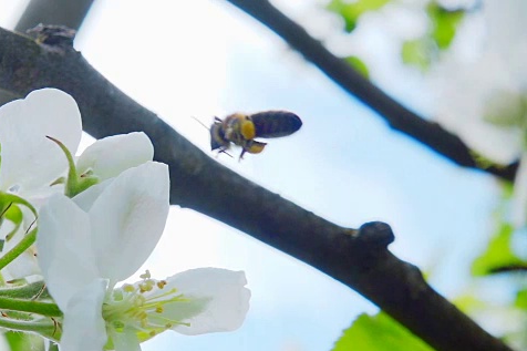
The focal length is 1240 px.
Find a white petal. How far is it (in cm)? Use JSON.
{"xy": [130, 219], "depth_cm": 19.7}
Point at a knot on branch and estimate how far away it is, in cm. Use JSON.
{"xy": [54, 37], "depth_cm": 25.6}
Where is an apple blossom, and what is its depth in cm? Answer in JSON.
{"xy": [49, 159], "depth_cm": 21.4}
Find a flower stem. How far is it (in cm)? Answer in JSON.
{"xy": [18, 324], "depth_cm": 20.0}
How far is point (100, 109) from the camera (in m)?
0.26
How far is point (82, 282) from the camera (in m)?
0.19
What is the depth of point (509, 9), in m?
0.35
